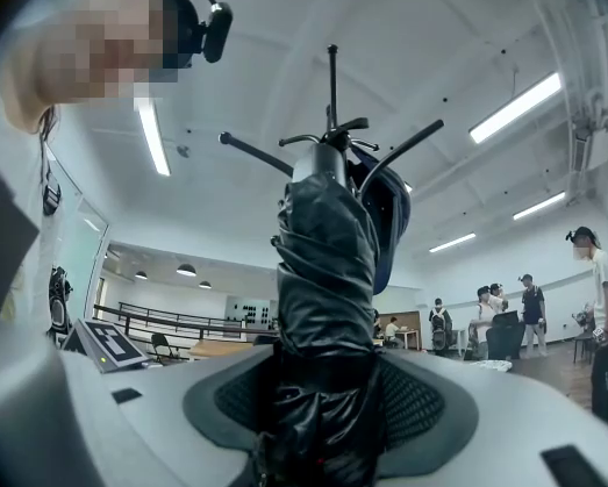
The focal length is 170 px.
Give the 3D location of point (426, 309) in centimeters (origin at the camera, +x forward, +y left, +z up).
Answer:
(431.5, -367.3, -197.8)

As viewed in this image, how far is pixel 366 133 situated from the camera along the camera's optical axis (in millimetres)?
2323

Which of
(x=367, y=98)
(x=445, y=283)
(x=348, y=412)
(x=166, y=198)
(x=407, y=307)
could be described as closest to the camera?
(x=348, y=412)

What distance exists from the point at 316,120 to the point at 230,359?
287.9 centimetres

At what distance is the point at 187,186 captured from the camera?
3.355 metres

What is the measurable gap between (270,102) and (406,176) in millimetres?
2516

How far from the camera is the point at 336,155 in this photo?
123 millimetres

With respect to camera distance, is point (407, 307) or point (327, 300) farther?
point (407, 307)

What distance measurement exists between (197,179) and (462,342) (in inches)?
290.20

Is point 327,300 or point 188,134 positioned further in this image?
point 188,134

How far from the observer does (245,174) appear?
3212 mm

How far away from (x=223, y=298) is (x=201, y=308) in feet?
2.767

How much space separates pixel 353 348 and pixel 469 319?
5.482 m

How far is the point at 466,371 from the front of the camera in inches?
1.70

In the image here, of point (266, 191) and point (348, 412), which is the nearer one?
point (348, 412)

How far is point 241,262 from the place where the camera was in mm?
3446

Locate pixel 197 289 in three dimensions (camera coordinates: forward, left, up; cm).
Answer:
(567.2, 380.3, -156.0)

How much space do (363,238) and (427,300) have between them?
19.319 ft

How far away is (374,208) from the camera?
242 millimetres

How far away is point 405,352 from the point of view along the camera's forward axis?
7.6cm

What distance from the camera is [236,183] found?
133.49 inches

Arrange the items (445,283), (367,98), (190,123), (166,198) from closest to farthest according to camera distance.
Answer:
(367,98) → (190,123) → (166,198) → (445,283)

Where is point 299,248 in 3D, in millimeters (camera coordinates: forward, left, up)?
(95, 3, -2)
